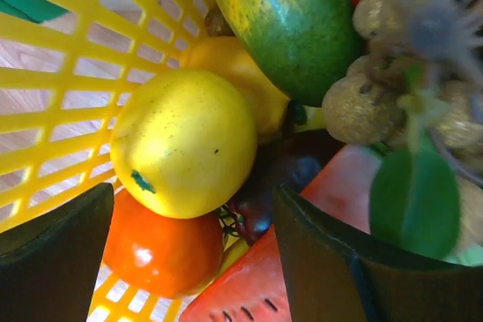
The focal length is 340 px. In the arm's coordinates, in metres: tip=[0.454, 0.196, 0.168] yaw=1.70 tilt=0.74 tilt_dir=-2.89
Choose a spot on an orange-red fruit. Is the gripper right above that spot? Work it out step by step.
Orange-red fruit: pixel (160, 250)
Where the gripper would land: (197, 183)
Gap right in the image ≈ -0.025 m
Gap up in the image ≈ -0.047 m
Image right, in the arm's axes = (cos(yaw), sin(yaw)) = (cos(1.70), sin(1.70)) = (-0.129, 0.992)
Image up, in the arm's axes = (-sin(yaw), cos(yaw)) = (-0.992, -0.129)
Move = gap right * image right + gap up * image up = -0.025 * (-0.129, 0.992) + (-0.047) * (-0.992, -0.129) = (0.050, -0.019) m
Goal = tip + move = (0.454, 0.196) + (0.050, -0.019) = (0.504, 0.177) m
Distance to move = sqrt(0.050^2 + (-0.019)^2) = 0.053 m
Lined up (within 0.02 m)? 0.053 >= 0.02, so no
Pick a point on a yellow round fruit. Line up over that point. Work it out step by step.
Yellow round fruit: pixel (182, 141)
Where the gripper would land: (197, 183)
Gap right in the image ≈ -0.006 m
Gap up in the image ≈ 0.021 m
Image right, in the arm's axes = (cos(yaw), sin(yaw)) = (cos(1.70), sin(1.70)) = (-0.129, 0.992)
Image up, in the arm's axes = (-sin(yaw), cos(yaw)) = (-0.992, -0.129)
Move = gap right * image right + gap up * image up = -0.006 * (-0.129, 0.992) + 0.021 * (-0.992, -0.129) = (-0.020, -0.009) m
Goal = tip + move = (0.454, 0.196) + (-0.020, -0.009) = (0.434, 0.187) m
Distance to move = sqrt((-0.020)^2 + (-0.009)^2) = 0.022 m
Already lined up (within 0.02 m)? 0.022 >= 0.02, so no
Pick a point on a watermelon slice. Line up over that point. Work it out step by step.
Watermelon slice: pixel (262, 300)
Where the gripper would land: (197, 183)
Gap right in the image ≈ 0.033 m
Gap up in the image ≈ -0.057 m
Image right, in the arm's axes = (cos(yaw), sin(yaw)) = (cos(1.70), sin(1.70)) = (-0.129, 0.992)
Image up, in the arm's axes = (-sin(yaw), cos(yaw)) = (-0.992, -0.129)
Move = gap right * image right + gap up * image up = 0.033 * (-0.129, 0.992) + (-0.057) * (-0.992, -0.129) = (0.052, 0.040) m
Goal = tip + move = (0.454, 0.196) + (0.052, 0.040) = (0.506, 0.236) m
Distance to move = sqrt(0.052^2 + 0.040^2) = 0.066 m
Already lined up (within 0.02 m)? 0.066 >= 0.02, so no
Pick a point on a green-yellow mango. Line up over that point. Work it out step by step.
Green-yellow mango: pixel (293, 9)
Where the gripper would land: (197, 183)
Gap right in the image ≈ 0.044 m
Gap up in the image ≈ 0.081 m
Image right, in the arm's axes = (cos(yaw), sin(yaw)) = (cos(1.70), sin(1.70)) = (-0.129, 0.992)
Image up, in the arm's axes = (-sin(yaw), cos(yaw)) = (-0.992, -0.129)
Move = gap right * image right + gap up * image up = 0.044 * (-0.129, 0.992) + 0.081 * (-0.992, -0.129) = (-0.086, 0.033) m
Goal = tip + move = (0.454, 0.196) + (-0.086, 0.033) = (0.368, 0.229) m
Distance to move = sqrt((-0.086)^2 + 0.033^2) = 0.092 m
Already lined up (within 0.02 m)? 0.092 >= 0.02, so no
